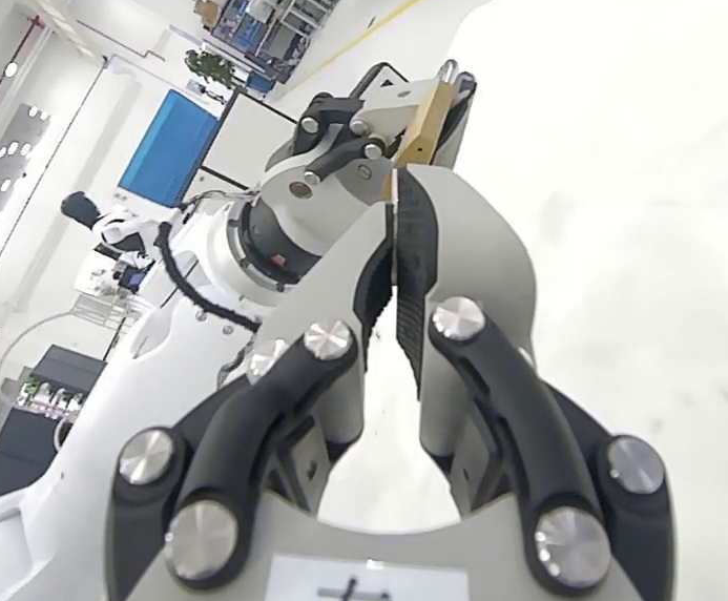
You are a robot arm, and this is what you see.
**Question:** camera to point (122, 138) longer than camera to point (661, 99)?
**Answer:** yes

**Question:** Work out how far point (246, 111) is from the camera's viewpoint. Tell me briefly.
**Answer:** Estimated at 2.10 metres.

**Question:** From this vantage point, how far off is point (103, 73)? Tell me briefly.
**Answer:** I'd estimate 5.55 metres.

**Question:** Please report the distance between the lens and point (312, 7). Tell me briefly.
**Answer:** The camera is 5.47 metres from point (312, 7).

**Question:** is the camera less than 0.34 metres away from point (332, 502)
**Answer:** no

